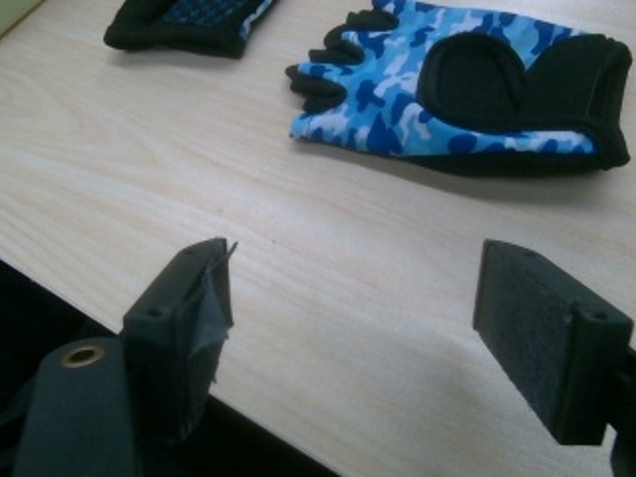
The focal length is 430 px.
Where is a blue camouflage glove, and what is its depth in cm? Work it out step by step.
Pixel: (458, 90)
Endpoints: (289, 68), (618, 110)
Apparent span = √((618 - 289)² + (110 - 68)²) = 332 px
Real span ≈ 12.3 cm
Distance from the camera = focal length × real span / apparent span = 430 × 12.3 / 332 = 15.9 cm
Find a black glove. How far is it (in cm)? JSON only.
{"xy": [203, 26], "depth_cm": 19.8}
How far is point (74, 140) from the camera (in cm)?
19.2
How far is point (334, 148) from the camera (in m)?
0.168
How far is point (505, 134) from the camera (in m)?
0.142
